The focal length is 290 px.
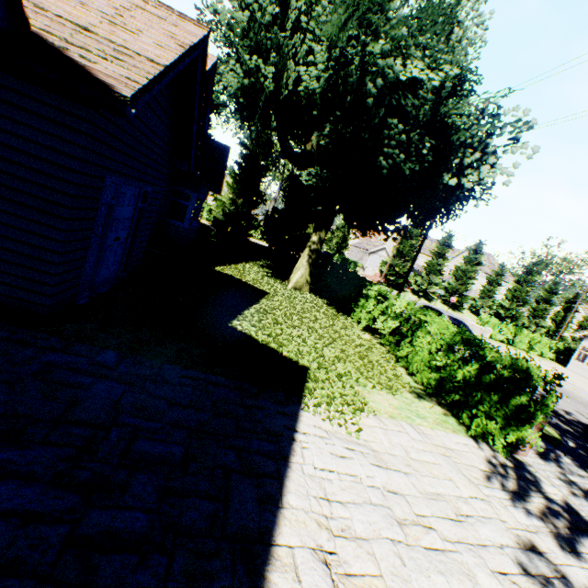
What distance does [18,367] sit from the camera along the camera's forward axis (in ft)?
10.8

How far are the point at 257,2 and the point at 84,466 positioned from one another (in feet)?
40.8

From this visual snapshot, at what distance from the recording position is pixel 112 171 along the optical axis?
193 inches

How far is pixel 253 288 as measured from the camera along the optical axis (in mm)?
10883

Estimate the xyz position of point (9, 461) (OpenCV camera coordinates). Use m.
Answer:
(-2.26, 1.33, 2.34)

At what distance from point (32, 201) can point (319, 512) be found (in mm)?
5213

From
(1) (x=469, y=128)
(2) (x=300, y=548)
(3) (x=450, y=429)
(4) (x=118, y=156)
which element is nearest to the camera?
(2) (x=300, y=548)

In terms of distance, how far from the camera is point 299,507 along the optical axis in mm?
2908

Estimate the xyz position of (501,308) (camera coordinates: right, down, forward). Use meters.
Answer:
(34.42, 2.37, 48.84)

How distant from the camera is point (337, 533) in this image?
2797 mm

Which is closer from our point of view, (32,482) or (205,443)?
(32,482)

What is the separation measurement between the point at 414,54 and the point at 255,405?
8688mm

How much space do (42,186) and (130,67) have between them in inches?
76.5

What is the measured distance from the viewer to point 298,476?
3.28m

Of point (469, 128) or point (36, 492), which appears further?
point (469, 128)

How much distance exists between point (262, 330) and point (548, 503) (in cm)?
593

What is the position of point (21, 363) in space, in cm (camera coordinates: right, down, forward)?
(-312, 79, 336)

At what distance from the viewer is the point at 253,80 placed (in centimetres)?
880

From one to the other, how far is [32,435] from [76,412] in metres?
0.41

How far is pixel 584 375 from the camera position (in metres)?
25.3

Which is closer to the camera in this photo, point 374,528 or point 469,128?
point 374,528

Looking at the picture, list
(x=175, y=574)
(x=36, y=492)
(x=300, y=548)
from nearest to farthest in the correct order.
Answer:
(x=175, y=574), (x=36, y=492), (x=300, y=548)

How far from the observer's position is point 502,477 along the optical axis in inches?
191
